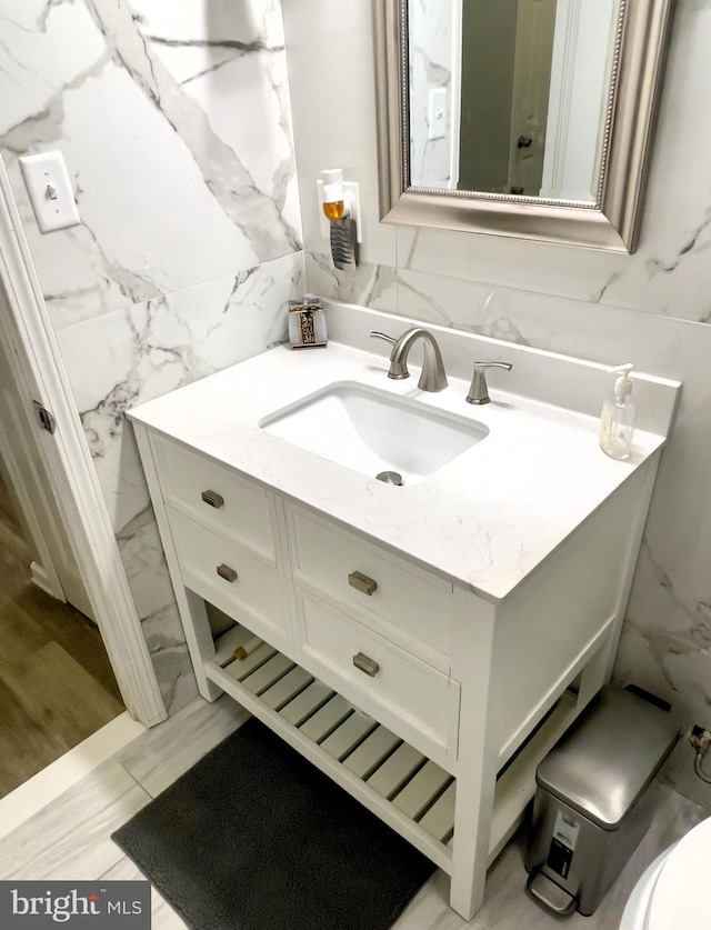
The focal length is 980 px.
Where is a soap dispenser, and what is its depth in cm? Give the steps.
Position in the image: (619, 416)
Edges: (614, 458), (623, 365)
Apparent size = √((623 - 614)² + (458 - 365)²) = 93 px
Physical size ≈ 14.4 cm
Distance = focal length · physical size / apparent size = 980 · 14.4 / 93 = 151.7 cm
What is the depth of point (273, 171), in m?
1.83
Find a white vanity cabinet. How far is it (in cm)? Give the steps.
Position in the image: (393, 645)
Edges: (162, 533), (562, 729)
Apparent size = √((562 - 162)² + (729 - 533)²) = 445 px
Physical size ≈ 73.4 cm
Distance = focal length · physical size / apparent size = 980 · 73.4 / 445 = 161.6 cm
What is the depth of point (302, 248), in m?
1.94
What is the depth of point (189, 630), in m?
2.01
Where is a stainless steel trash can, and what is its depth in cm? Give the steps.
Position in the image: (594, 800)
Edges: (552, 909), (637, 696)
Apparent size = √((637 - 552)² + (909 - 696)²) = 229 px
Physical size ≈ 38.3 cm
Distance = focal length · physical size / apparent size = 980 · 38.3 / 229 = 163.9 cm
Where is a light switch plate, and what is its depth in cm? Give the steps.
Position in the image: (49, 191)
Edges: (38, 155), (61, 228)
Apparent size = √((61 - 38)² + (228 - 155)²) = 77 px
Physical size ≈ 12.0 cm
Distance = focal length · physical size / apparent size = 980 · 12.0 / 77 = 152.7 cm
